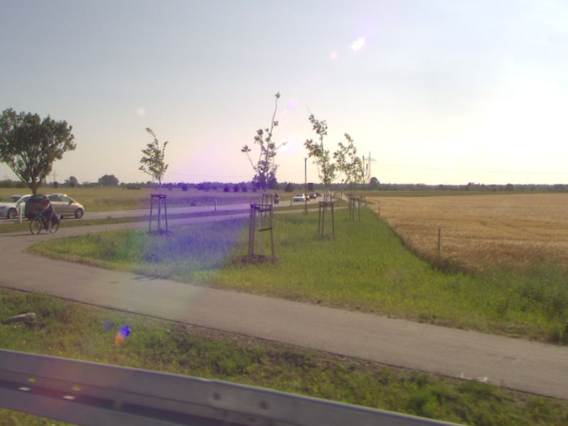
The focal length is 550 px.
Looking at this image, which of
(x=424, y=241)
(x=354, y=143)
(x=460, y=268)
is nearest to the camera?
(x=460, y=268)

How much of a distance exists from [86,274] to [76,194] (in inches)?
2584

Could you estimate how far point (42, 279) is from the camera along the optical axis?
11822 mm

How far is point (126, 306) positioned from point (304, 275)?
20.4 feet

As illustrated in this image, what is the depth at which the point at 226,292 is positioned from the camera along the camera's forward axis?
40.1 ft

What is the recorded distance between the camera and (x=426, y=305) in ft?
40.2

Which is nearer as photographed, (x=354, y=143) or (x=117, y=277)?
(x=117, y=277)

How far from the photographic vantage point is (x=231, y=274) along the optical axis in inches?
570

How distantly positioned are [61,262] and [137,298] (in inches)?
206

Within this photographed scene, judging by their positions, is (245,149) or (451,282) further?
(245,149)

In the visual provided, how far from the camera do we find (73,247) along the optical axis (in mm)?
17277

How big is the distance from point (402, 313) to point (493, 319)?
168 cm

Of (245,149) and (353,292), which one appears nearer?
(353,292)

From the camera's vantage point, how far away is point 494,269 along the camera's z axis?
634 inches

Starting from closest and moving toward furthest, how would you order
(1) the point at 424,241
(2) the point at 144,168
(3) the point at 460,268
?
1. (3) the point at 460,268
2. (1) the point at 424,241
3. (2) the point at 144,168

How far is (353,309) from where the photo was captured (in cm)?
1142

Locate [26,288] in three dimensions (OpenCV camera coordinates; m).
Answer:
(-5.27, 1.50, 10.78)

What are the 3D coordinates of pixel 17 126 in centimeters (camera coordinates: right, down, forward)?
(-2532, -788, 4962)

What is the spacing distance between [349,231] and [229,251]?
1394 cm

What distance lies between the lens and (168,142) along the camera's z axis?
85.8 ft

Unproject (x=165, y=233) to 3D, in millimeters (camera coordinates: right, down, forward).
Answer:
(-5596, 947, 25576)

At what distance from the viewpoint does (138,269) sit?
14013 millimetres

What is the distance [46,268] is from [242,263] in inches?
227
